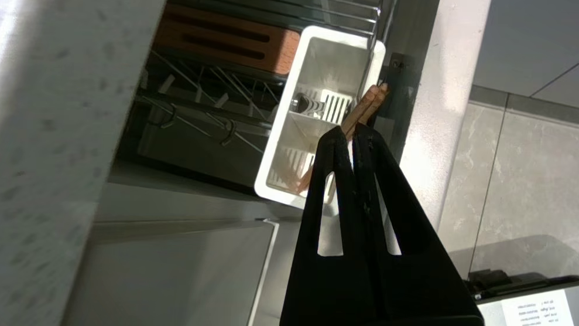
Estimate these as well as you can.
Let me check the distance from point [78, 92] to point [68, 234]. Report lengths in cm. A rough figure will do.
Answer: 4 cm.
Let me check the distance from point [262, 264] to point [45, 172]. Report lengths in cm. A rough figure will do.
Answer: 41 cm.
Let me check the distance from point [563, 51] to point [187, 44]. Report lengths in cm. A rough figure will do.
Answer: 56 cm.
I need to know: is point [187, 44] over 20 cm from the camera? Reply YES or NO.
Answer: YES.
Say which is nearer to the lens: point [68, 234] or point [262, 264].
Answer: Point [68, 234].
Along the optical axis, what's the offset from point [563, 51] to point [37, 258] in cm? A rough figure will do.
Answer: -46 cm.
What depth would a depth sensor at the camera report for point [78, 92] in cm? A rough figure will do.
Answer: 10 cm.
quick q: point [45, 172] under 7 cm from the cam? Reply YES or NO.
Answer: NO.
